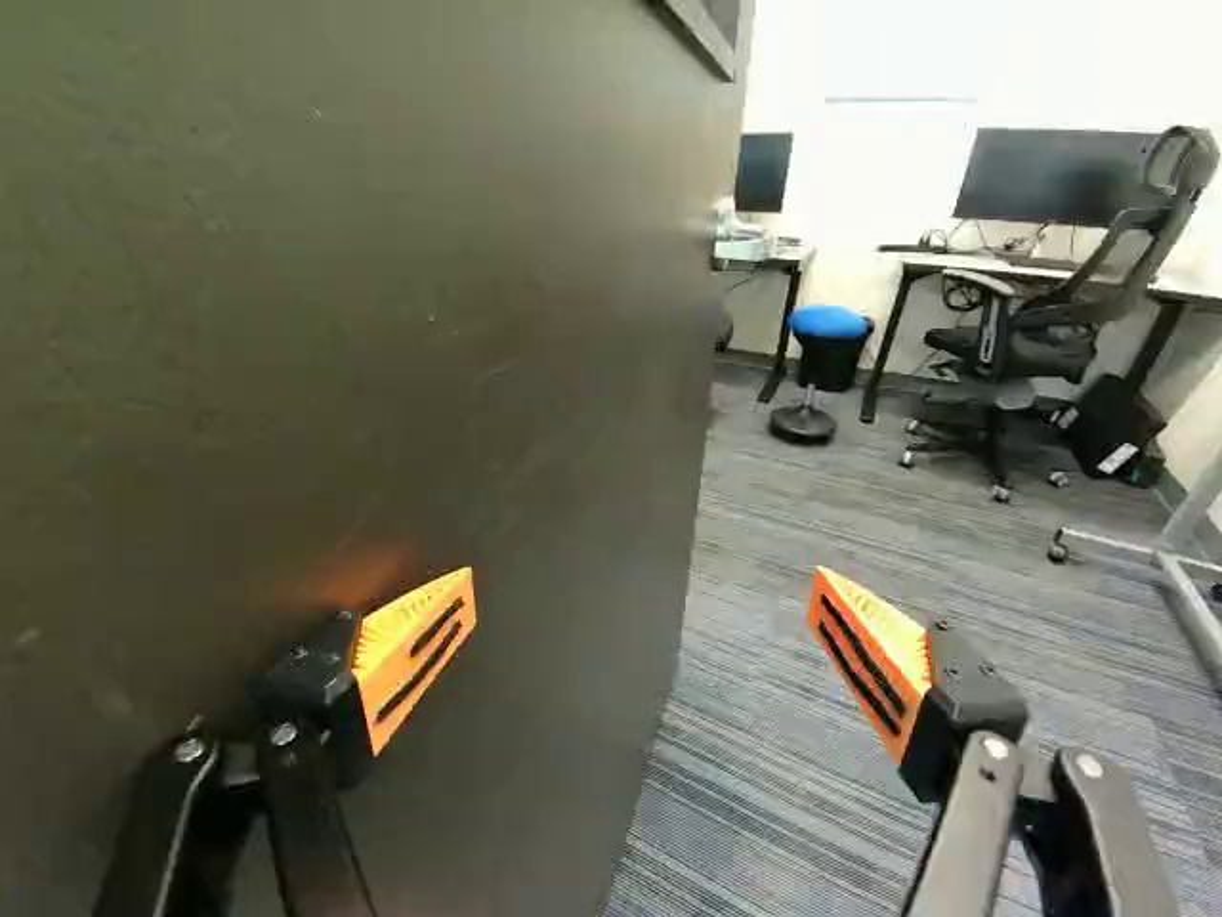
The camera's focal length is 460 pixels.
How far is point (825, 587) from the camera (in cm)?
16.9
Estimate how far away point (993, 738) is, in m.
0.107
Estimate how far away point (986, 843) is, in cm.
8.2
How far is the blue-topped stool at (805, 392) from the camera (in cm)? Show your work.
True size ≈ 62.2 cm
Opposite edges: (788, 441), (837, 306)
Size in pixels = √((837 − 788)² + (441 − 306)²) = 144 px
Depth = focal length × true size / size in pixels = 460 × 62.2 / 144 = 198.7 cm
